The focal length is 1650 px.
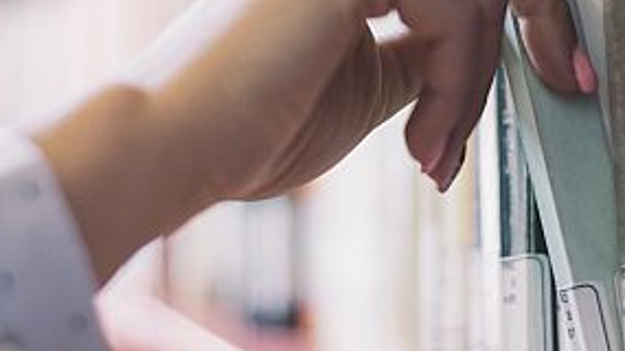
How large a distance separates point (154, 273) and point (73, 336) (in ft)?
3.00

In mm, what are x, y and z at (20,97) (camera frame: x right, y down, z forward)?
(-360, -97, 2055)

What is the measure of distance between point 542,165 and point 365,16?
96mm

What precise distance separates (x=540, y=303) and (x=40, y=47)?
1.34 metres

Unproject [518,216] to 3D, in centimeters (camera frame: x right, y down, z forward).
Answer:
(9, 2, 70)

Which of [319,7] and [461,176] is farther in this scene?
[461,176]

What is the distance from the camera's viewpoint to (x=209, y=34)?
633 mm

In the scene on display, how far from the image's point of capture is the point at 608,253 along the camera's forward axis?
2.12ft

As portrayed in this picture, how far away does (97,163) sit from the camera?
2.09ft

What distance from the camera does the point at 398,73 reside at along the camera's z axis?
724mm

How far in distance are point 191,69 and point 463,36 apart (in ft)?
0.36

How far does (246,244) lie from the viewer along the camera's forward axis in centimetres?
130

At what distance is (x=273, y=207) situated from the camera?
4.12 feet

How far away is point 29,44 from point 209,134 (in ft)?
4.66

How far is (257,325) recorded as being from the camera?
1.28 m

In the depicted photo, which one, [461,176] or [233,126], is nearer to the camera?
[233,126]

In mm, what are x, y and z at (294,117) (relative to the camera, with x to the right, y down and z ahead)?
(-7, -23, 646)

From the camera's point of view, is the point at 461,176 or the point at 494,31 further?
the point at 461,176

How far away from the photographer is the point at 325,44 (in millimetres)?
629

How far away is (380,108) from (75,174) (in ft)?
0.50

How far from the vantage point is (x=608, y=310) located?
65cm
